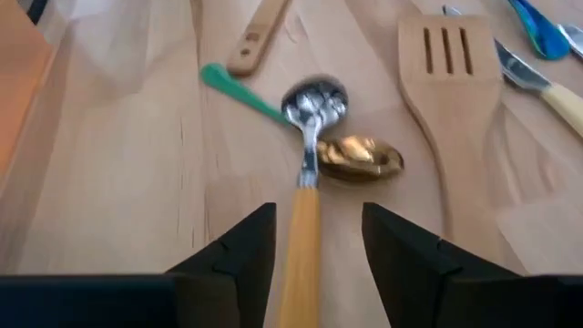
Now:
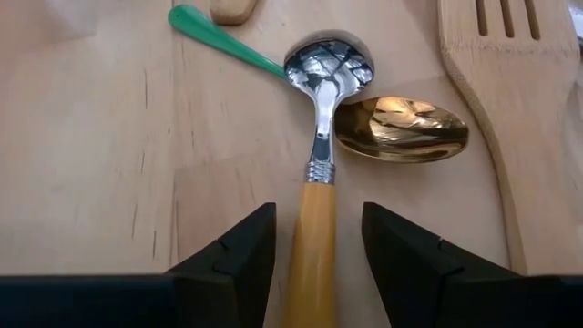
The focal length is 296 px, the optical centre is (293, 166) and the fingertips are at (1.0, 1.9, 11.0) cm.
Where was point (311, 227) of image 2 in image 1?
[302, 227]
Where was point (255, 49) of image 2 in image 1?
[260, 94]
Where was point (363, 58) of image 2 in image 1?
[342, 95]
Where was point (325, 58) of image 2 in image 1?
[314, 96]
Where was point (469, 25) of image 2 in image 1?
[420, 66]
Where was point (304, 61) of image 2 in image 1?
[298, 99]
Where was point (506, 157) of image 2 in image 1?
[446, 165]
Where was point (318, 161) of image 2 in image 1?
[307, 171]
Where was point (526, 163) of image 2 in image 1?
[459, 169]
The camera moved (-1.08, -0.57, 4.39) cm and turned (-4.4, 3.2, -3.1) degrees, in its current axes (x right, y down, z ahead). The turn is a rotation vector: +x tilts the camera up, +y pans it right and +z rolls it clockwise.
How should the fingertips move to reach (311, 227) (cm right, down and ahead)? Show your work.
In image 1: (302, 227)
Lens distortion: small
With the camera's turn undone = (302, 227) rotated by (4.4, -3.2, 3.1) degrees = (283, 204)
Parallax in x = 283 − 311 = -28 px
Pixels from centre = 283 − 293 = -10 px
Depth = (focal length × move right − pixels from centre × move ahead) ÷ parallax = (296 × (-1.08) − (-10) × 4.39) ÷ (-28) = (-319.68 − (-43.9)) ÷ (-28) = -275.78 ÷ (-28) = 9.8 cm
Right of the camera = (x − centre x) × depth ÷ focal length = (311 − 293) × 9.8 ÷ 296 = 0.6 cm
Down from the camera = (y − centre y) × depth ÷ focal length = (227 − 166) × 9.8 ÷ 296 = 2.0 cm
Offset = (right, down, depth) − fingertips = (0.6, 2.0, 9.8) − (1.0, 1.9, 11.0) = (-0.4, 0.1, -1.2) cm
Would closing now pinch that exact spot? yes
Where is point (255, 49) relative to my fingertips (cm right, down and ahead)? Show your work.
In image 1: (260, 94)
Lens distortion: small
With the camera's turn undone = (260, 94) rotated by (4.4, -3.2, 3.1) degrees = (247, 67)
Parallax in y = 67 − 49 = 18 px
Pixels from centre = 67 − 166 = -99 px
Depth = (focal length × move down − pixels from centre × move ahead) ÷ parallax = (296 × (-0.57) − (-99) × 4.39) ÷ 18 = (-168.72 − (-434.61)) ÷ 18 = 265.89 ÷ 18 = 14.8 cm
Right of the camera = (x − centre x) × depth ÷ focal length = (255 − 293) × 14.8 ÷ 296 = -1.9 cm
Down from the camera = (y − centre y) × depth ÷ focal length = (49 − 166) × 14.8 ÷ 296 = -5.9 cm
Offset = (right, down, depth) − fingertips = (-1.9, -5.9, 14.8) − (1.0, 1.9, 11.0) = (-2.9, -7.8, 3.8) cm
Would closing now pinch that exact spot? no
